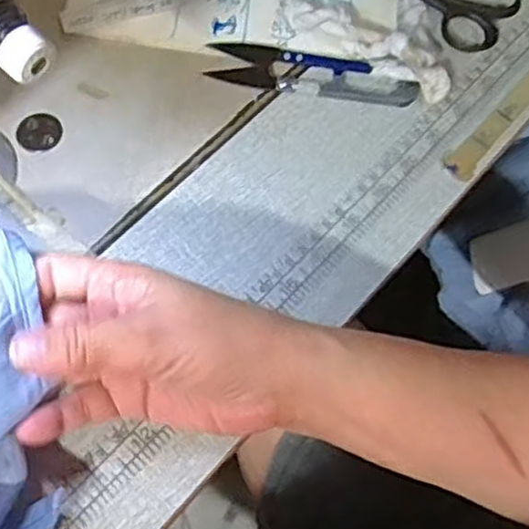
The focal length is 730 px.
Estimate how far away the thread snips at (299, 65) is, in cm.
41.3
